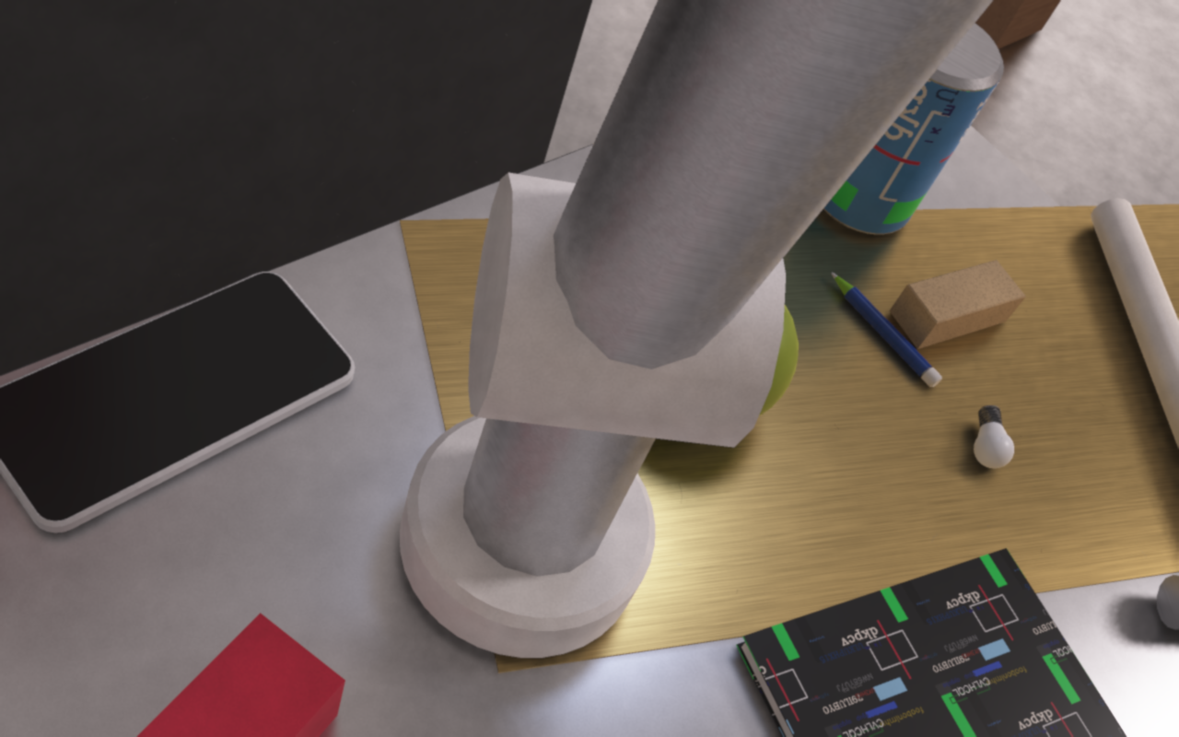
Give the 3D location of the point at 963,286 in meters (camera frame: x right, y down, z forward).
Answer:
(0.211, -0.047, 0.708)

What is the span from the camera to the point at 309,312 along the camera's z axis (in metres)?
0.609

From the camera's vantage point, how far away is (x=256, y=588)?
0.528 meters

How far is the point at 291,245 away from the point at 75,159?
0.839 ft

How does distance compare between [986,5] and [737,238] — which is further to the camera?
[737,238]

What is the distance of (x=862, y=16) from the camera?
0.797 feet

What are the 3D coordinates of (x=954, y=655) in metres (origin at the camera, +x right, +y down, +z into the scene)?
(0.169, 0.133, 0.579)

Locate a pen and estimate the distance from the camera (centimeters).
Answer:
(889, 333), 69.6 centimeters

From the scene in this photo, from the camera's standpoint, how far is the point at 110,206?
3.007 ft

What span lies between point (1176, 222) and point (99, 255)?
2.526 ft

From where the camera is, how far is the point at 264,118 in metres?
0.952

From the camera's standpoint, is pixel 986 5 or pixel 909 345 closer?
pixel 986 5

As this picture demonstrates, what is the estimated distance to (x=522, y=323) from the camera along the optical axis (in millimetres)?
388

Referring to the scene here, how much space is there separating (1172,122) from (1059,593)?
2046 mm

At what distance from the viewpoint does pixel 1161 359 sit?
721 mm

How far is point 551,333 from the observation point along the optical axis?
391 mm

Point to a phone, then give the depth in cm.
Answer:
[163, 398], 56.1 cm

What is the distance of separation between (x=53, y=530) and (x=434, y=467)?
0.517ft

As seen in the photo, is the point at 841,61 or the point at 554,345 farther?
the point at 554,345
